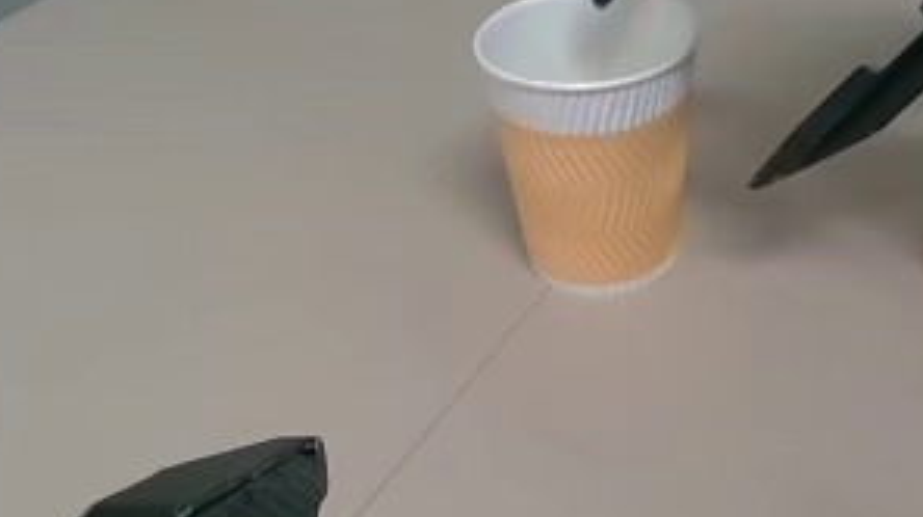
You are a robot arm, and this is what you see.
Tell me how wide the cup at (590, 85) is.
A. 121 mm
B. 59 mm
B
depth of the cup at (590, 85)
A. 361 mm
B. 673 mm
A
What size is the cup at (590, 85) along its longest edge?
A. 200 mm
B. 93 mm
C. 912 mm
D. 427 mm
B
